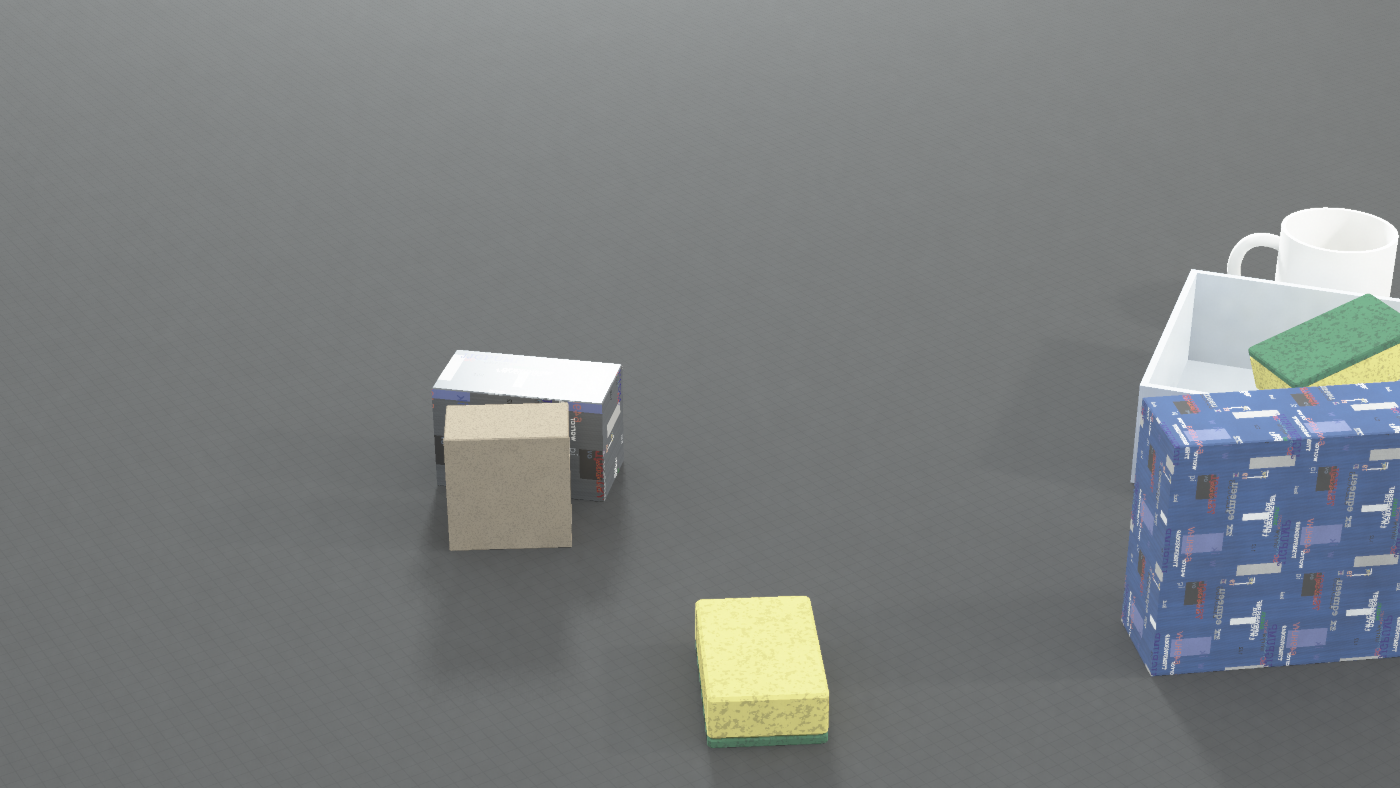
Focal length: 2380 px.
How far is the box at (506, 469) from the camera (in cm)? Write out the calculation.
True size: about 9.5 cm
Edges: (505, 404), (509, 548)
Size in pixels = sqrt((509 - 505)^2 + (548 - 404)^2) = 144 px
Distance = focal length * true size / size in pixels = 2380 * 9.5 / 144 = 157.0 cm
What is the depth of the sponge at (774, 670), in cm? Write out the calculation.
True size: about 7.2 cm
Edges: (699, 674), (823, 669)
Size in pixels = sqrt((823 - 699)^2 + (674 - 669)^2) = 124 px
Distance = focal length * true size / size in pixels = 2380 * 7.2 / 124 = 138.2 cm
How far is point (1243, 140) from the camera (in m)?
2.20
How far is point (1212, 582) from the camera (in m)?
1.40
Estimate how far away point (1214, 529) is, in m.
1.38
